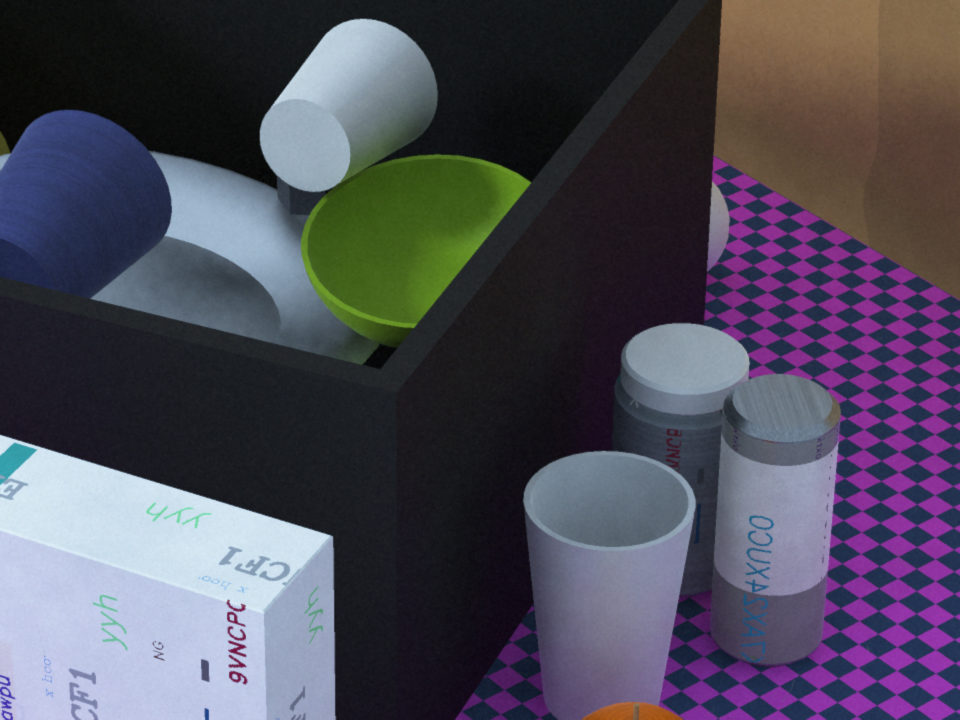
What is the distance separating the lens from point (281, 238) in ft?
5.959

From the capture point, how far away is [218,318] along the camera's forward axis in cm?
175.7

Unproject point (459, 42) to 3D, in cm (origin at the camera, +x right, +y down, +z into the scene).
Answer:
(-1.1, -16.3, 184.2)

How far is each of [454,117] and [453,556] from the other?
0.354 m

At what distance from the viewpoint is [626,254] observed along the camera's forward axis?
1728 millimetres

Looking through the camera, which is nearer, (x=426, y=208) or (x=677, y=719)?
(x=677, y=719)

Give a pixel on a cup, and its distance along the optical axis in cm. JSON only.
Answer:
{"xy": [79, 203], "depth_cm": 166.1}

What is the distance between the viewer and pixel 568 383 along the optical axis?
1.687m

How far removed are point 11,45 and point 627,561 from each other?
568 mm

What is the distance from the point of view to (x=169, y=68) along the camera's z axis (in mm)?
1924

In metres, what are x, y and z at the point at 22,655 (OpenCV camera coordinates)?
(-0.183, 0.118, 1.439)

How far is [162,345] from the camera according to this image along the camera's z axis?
150.5cm

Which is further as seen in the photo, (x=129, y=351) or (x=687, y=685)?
(x=687, y=685)

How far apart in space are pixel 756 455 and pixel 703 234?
0.861 ft

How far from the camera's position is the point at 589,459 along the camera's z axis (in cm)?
162.5

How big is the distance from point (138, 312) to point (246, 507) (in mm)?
96

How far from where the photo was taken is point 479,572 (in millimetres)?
1625

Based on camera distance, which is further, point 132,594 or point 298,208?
point 298,208
